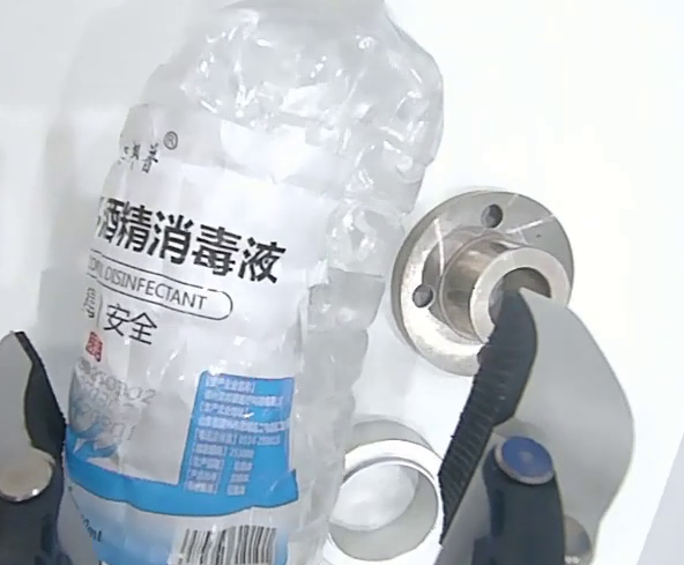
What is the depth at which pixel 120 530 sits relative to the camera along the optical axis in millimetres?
106

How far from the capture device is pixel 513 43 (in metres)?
0.163

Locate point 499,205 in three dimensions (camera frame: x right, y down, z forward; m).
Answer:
(0.047, -0.022, 0.172)

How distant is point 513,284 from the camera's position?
0.166 metres

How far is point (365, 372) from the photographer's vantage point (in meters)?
0.178

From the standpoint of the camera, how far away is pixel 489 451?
82 millimetres

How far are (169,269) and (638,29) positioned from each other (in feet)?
0.521

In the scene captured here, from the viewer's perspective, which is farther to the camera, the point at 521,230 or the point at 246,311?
the point at 521,230

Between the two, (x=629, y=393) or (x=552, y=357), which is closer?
(x=552, y=357)

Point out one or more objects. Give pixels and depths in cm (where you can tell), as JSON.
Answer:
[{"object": "metal ring", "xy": [387, 508]}, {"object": "metal flange", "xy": [478, 276], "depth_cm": 16.0}, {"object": "clear bottle", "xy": [246, 228]}]

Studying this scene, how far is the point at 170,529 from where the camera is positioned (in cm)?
10.6

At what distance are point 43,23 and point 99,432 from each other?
0.101 m

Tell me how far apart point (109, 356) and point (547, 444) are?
7.9 centimetres

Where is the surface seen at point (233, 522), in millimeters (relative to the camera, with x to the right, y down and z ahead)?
(-22, 49, 110)

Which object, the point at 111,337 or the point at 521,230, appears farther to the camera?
the point at 521,230

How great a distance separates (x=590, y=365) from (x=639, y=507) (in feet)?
0.538

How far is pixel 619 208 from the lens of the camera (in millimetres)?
185

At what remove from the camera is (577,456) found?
82 millimetres
